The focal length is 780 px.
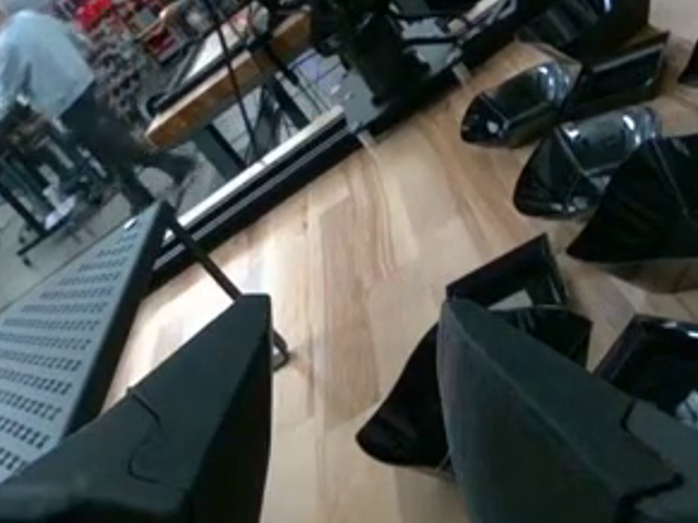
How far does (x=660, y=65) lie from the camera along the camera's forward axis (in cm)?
49.3

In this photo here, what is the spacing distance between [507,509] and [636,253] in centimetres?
29.5

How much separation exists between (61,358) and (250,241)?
1.396 feet

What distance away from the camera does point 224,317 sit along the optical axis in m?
0.10

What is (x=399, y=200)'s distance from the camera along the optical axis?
0.62 metres

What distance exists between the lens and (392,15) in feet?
2.35

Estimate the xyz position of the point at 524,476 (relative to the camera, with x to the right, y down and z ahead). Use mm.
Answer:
(17, 21, 81)

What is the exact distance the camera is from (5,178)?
4.16m

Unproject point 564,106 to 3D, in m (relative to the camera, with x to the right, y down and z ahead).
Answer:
(0.141, -0.102, 0.516)

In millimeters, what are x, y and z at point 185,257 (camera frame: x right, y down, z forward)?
(-172, -4, 809)

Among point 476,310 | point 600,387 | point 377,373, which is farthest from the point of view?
point 377,373

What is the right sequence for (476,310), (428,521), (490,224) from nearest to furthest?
(476,310), (428,521), (490,224)

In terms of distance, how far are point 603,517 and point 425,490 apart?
30.5 cm

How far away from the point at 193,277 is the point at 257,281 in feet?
0.48

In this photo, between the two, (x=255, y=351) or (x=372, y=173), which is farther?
(x=372, y=173)

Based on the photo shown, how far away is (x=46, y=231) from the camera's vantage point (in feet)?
13.82

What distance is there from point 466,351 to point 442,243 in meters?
0.43

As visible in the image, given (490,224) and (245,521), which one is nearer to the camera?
(245,521)

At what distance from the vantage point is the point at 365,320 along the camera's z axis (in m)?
0.51

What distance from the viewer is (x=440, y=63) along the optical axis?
0.73 meters

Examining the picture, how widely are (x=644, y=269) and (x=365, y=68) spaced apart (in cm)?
42.6

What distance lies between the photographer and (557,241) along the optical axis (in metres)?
0.44

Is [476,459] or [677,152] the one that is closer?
[476,459]
